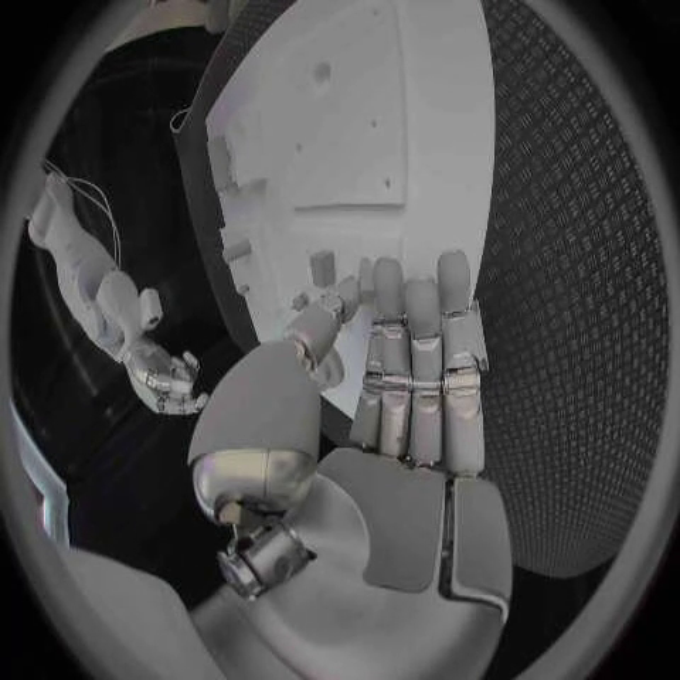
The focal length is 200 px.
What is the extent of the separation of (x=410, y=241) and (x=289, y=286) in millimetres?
158

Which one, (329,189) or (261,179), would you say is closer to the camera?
(329,189)

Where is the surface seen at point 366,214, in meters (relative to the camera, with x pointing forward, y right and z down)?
(0.129, 0.017, -0.072)

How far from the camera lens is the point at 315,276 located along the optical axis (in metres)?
0.152

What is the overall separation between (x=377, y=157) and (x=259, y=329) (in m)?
0.342

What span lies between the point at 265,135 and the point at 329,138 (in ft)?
0.298

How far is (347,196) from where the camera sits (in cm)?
12.2

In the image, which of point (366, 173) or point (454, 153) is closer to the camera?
point (454, 153)

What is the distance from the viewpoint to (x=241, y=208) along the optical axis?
23.0 cm

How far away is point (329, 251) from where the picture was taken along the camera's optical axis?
15.0 centimetres

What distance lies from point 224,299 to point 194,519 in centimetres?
65.8

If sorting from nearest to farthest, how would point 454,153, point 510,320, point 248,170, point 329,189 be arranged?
point 454,153 → point 510,320 → point 329,189 → point 248,170

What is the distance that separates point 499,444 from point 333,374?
188mm

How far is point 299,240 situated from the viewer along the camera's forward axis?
0.562 feet

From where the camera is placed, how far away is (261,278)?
9.83 inches

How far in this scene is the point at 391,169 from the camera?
9.7cm

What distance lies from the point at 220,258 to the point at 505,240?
0.504 meters

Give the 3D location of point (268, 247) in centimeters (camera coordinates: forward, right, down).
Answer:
(22.4, -9.4, -9.2)

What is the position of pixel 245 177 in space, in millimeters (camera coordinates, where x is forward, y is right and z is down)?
(166, -104, -138)

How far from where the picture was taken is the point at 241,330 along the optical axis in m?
0.502

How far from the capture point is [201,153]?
0.835ft

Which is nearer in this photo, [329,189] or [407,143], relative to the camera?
[407,143]

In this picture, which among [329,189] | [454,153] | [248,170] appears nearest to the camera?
[454,153]
